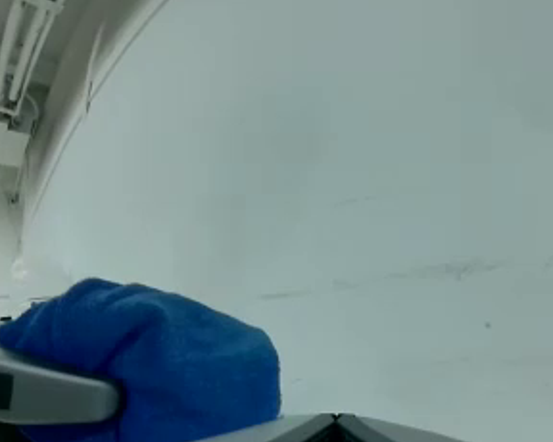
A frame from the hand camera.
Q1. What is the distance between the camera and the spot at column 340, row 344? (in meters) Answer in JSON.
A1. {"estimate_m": 0.355}

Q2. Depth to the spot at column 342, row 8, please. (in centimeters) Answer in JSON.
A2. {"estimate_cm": 44.3}

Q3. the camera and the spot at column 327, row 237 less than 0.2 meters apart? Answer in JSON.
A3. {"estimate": false}

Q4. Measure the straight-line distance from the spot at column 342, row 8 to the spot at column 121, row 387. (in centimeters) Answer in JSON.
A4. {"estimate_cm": 57.2}

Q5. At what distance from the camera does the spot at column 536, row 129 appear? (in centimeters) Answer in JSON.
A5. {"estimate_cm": 23.7}

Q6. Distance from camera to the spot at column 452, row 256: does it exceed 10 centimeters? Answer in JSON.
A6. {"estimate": true}

